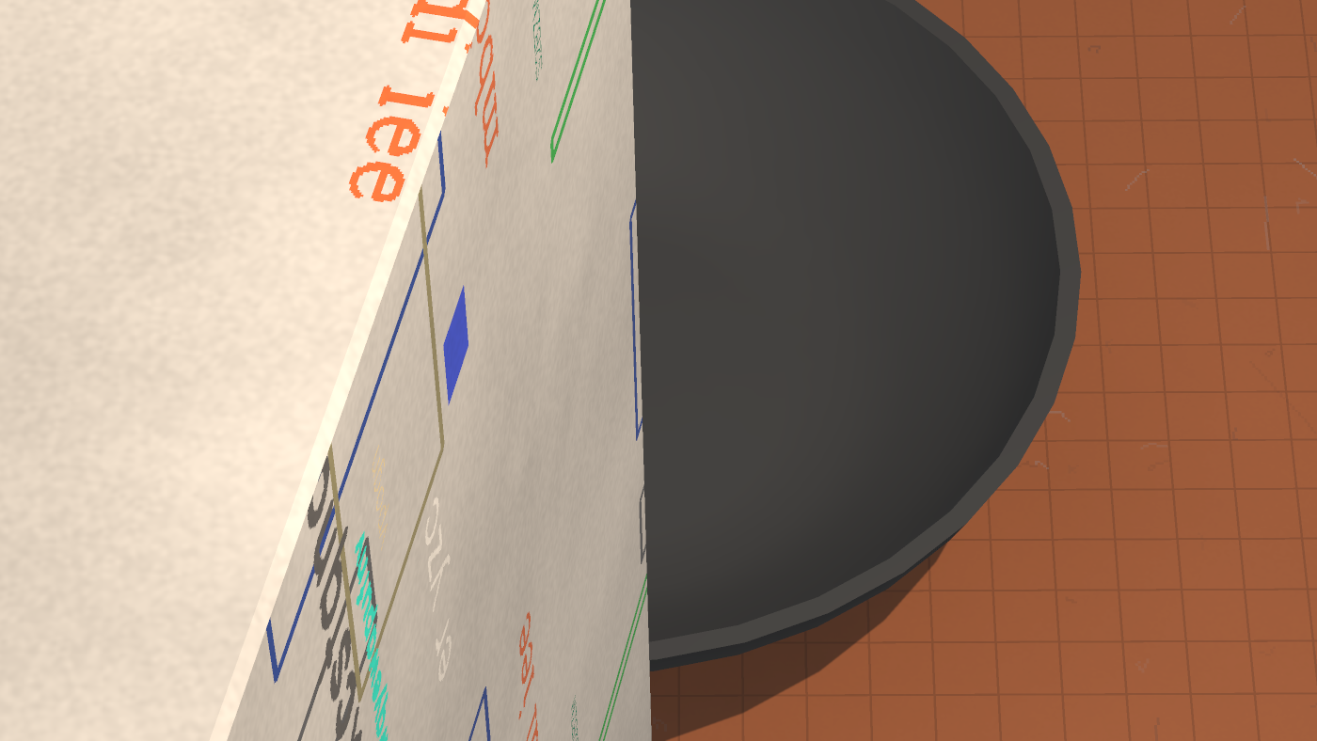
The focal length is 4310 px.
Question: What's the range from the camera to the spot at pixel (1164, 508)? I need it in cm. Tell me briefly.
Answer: Roughly 63.5 cm from the viewpoint.

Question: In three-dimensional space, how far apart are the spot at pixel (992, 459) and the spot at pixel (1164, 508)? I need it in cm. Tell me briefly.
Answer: About 4.3 cm, straight-line.

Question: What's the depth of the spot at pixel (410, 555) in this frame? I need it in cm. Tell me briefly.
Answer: 30.0 cm or so.

